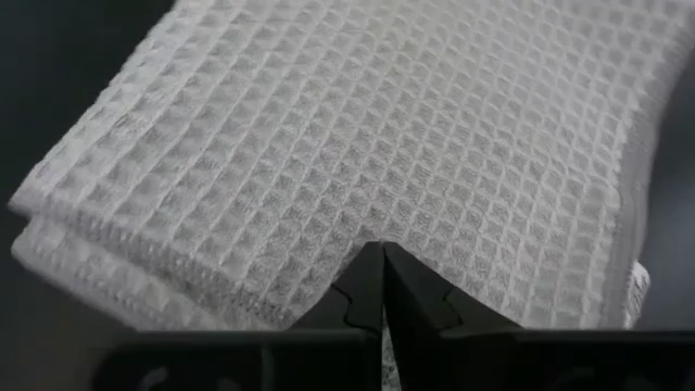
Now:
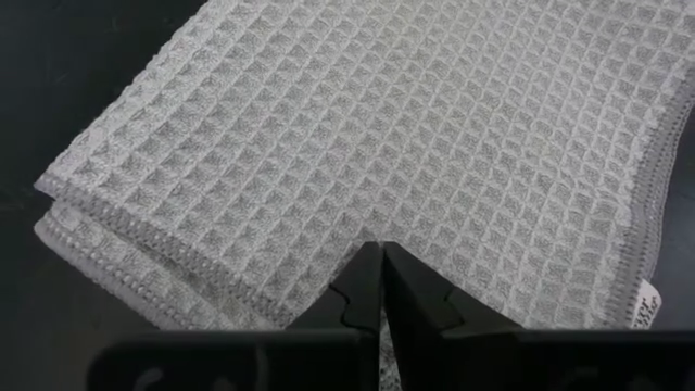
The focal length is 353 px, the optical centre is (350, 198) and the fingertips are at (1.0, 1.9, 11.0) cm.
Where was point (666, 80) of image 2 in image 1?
[646, 64]
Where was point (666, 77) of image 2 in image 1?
[646, 60]
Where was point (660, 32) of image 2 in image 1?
[640, 17]
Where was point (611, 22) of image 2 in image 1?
[589, 11]
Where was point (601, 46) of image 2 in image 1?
[583, 33]
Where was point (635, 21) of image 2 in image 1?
[617, 7]
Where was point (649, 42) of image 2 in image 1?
[631, 27]
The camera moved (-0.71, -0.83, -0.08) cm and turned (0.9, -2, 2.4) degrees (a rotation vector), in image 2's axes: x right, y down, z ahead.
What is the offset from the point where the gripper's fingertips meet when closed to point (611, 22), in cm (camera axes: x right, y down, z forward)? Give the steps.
Match in image 1: (589, 11)
Lens distortion: small
Corrected for the turn = (589, 11) rotated by (-0.9, 2, -2.4) degrees = (597, 3)
Shift in y = 3 - 22 = -19 px
Pixels from centre = 3 - 198 = -195 px
Depth = (focal length * move down - pixels from centre * move ahead) / shift = (353 * (-0.83) - (-195) * (-0.08)) / (-19) = (-292.99 - 15.6) / (-19) = -308.59 / (-19) = 16.2 cm
Right of the camera ≈ 12.2 cm
Down from the camera ≈ -8.2 cm
Offset = (right, down, depth) - fingertips = (12.2, -8.2, 16.2) - (1.0, 1.9, 11.0) = (11.2, -10.1, 5.2) cm
Would the fingertips close on that exact spot? no
